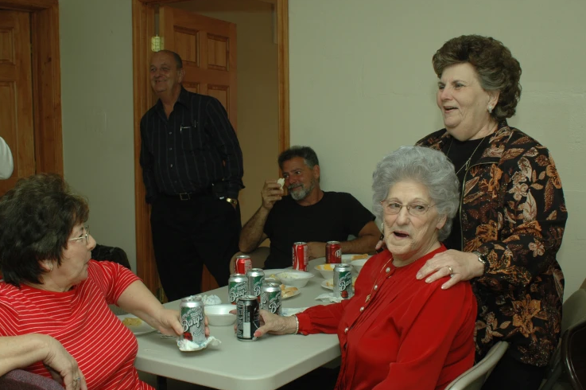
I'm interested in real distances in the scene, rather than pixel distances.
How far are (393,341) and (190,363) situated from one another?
517 mm

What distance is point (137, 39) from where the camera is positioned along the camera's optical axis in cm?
432

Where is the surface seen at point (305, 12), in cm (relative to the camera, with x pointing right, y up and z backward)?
(7, 102, -367)

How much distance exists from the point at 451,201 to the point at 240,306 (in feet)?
2.12

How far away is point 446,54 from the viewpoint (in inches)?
83.4

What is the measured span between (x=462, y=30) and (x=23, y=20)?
310 cm

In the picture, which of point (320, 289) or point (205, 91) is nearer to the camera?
point (320, 289)

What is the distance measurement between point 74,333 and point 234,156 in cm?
247

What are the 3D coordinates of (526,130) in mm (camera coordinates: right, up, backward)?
(1087, 301, -3054)

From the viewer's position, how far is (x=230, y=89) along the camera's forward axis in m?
4.81

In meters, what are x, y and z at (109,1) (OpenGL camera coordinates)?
(-1.25, 1.32, -4.45)

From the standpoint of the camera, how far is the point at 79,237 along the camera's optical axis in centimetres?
160

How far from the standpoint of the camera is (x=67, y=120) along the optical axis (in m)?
4.77

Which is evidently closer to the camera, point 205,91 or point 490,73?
point 490,73

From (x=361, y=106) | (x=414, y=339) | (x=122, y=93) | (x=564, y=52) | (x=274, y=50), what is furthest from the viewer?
(x=274, y=50)

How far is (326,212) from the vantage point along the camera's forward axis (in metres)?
3.50

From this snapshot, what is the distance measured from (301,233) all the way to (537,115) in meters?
1.31

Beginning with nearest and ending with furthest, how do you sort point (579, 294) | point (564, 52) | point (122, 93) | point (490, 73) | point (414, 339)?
point (414, 339) < point (490, 73) < point (579, 294) < point (564, 52) < point (122, 93)

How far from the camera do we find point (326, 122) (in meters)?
3.67

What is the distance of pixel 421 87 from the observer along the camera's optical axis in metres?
3.34

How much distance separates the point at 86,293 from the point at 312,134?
2.22m

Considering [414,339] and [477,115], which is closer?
[414,339]

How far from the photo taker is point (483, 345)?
1951mm
